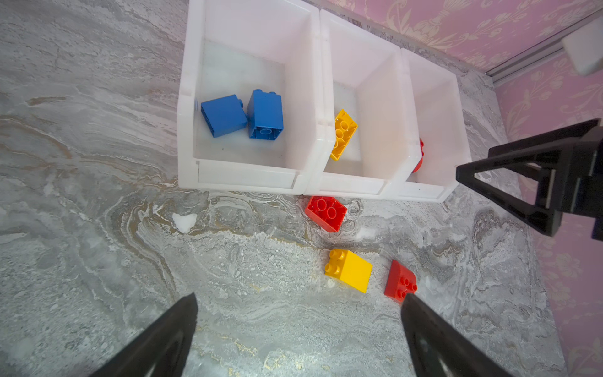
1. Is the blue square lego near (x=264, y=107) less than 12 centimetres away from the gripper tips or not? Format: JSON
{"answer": false}
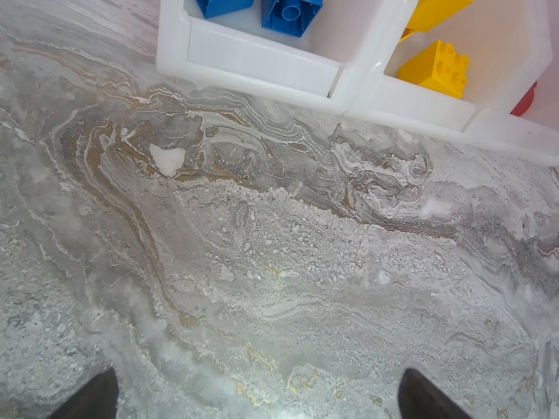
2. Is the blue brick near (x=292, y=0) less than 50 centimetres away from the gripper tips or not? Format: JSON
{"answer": true}
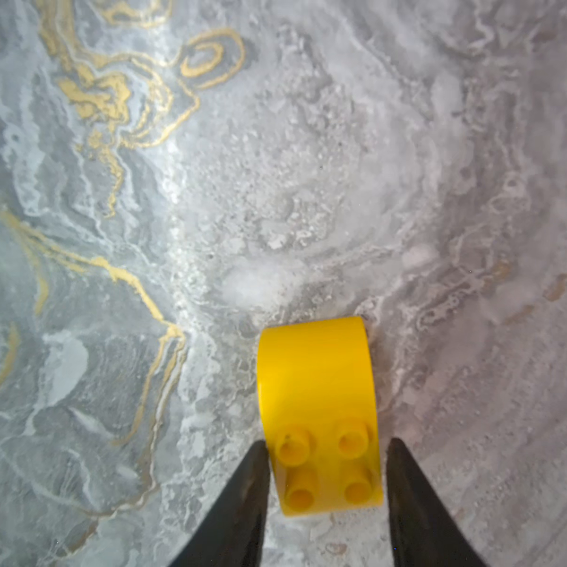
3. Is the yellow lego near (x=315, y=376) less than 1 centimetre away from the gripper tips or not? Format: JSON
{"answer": false}
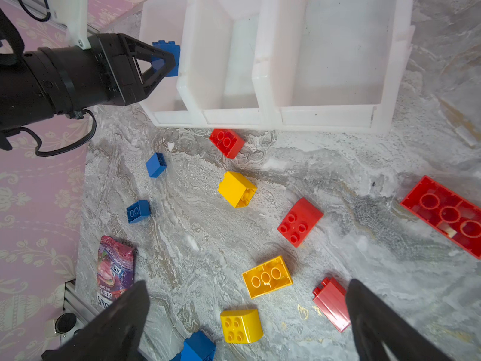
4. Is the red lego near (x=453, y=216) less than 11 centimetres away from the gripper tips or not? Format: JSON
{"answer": false}
